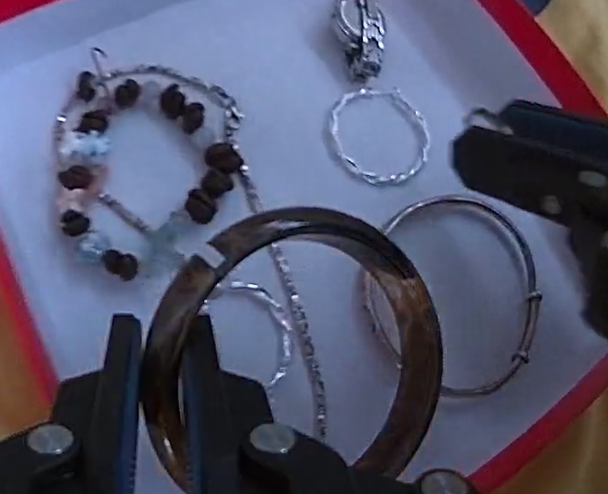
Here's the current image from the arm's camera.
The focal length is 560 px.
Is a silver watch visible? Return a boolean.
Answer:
true
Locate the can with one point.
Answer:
The camera can't see the can from here.
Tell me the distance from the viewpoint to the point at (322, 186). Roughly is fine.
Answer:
approx. 19 centimetres
